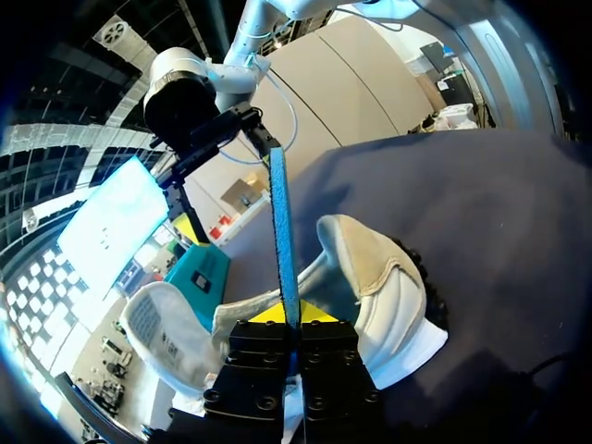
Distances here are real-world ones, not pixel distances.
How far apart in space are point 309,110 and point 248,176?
1.01 metres

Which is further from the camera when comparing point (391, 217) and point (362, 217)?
point (362, 217)

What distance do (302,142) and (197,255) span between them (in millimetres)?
1847

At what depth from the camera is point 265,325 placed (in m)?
0.09

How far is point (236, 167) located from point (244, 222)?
27.57 inches

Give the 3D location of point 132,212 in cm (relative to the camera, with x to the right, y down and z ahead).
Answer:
(-123.9, -11.0, 112.2)

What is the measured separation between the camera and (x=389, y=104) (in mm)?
1918

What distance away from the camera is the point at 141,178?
1.20m

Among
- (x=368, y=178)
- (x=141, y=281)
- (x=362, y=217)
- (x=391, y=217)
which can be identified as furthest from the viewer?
(x=141, y=281)

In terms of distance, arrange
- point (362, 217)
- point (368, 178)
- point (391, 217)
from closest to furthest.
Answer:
point (391, 217), point (362, 217), point (368, 178)

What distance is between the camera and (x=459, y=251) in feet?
0.45

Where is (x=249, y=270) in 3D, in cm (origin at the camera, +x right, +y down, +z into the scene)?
(-11.4, 11.1, 47.8)

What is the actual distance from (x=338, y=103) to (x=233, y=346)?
2377 millimetres

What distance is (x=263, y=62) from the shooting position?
0.47m

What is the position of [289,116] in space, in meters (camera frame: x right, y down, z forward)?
(-0.045, -1.159, 1.823)

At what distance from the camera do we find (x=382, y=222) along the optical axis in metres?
0.26

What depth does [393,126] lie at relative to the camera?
2037mm

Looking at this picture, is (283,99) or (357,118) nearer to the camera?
(283,99)

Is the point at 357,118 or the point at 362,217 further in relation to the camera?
the point at 357,118

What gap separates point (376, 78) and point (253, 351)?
2759 millimetres

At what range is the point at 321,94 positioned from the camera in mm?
1814

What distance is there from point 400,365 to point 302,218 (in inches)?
16.28

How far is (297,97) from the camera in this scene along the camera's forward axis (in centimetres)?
179.5
